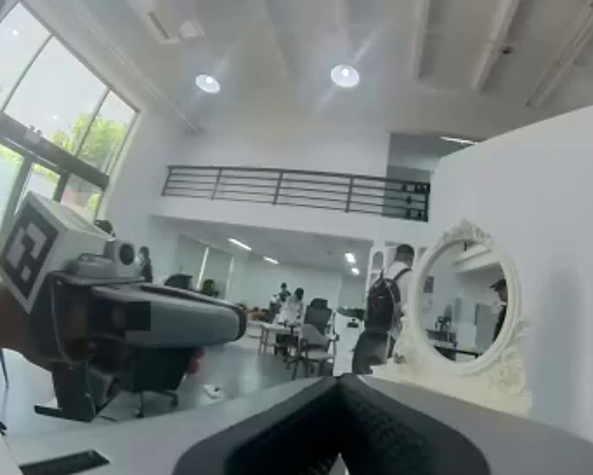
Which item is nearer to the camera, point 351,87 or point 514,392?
point 514,392

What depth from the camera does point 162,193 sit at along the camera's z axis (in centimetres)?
633.3

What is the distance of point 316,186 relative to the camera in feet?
17.515

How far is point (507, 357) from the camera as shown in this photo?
777 mm

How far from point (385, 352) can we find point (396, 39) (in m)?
5.214

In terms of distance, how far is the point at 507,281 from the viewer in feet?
2.912

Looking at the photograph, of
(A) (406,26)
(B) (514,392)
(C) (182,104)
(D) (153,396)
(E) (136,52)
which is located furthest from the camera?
(C) (182,104)

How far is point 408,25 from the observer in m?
3.674

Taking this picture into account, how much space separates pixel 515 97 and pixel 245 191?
6.372 m

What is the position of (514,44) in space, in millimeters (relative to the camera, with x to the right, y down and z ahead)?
(3809, -3704, 3167)

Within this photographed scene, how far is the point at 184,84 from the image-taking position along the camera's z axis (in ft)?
17.981

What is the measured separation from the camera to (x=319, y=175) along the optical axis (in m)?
5.355

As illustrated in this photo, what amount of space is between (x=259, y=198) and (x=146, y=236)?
291.2 centimetres

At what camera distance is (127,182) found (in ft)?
17.718

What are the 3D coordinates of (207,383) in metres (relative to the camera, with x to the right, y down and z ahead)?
(-1.088, 1.677, 2.817)

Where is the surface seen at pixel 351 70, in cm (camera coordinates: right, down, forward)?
(93.7, -323.0, 448.8)

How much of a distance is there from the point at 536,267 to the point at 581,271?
315 millimetres

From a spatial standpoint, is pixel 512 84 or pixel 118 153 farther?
pixel 118 153

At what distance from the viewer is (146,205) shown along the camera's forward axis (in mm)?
5947

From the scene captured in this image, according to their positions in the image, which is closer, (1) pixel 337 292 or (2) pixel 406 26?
(2) pixel 406 26

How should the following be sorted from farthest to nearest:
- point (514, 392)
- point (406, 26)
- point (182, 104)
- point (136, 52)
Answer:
1. point (182, 104)
2. point (136, 52)
3. point (406, 26)
4. point (514, 392)

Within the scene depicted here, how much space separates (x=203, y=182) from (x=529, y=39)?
733.9 cm

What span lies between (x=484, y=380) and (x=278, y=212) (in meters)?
4.895
